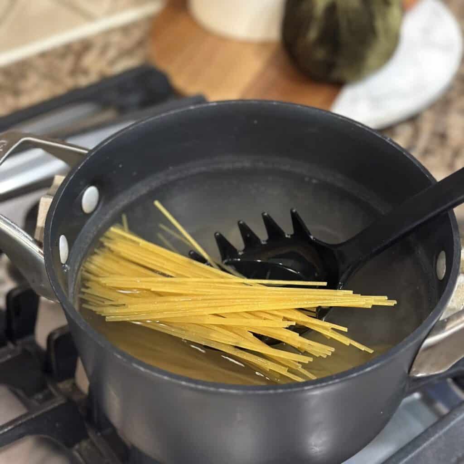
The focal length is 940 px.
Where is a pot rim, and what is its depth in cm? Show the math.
Pixel: (230, 386)
Endpoints: (46, 267), (452, 289)
Span in pixels = √((452 - 46)² + (289 - 267)²) = 407 px
True span ≈ 22.2 cm
Depth = focal length × true span / span in pixels = 940 × 22.2 / 407 = 51.3 cm
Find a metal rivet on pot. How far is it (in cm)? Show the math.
Pixel: (63, 249)
Endpoints: (63, 235), (64, 263)
Span in pixels = √((64 - 63)² + (263 - 235)²) = 28 px
True span ≈ 1.9 cm
Depth = focal length × true span / span in pixels = 940 × 1.9 / 28 = 63.8 cm
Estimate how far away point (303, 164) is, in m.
0.689
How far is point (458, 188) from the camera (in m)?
0.568
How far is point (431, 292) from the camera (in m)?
0.608
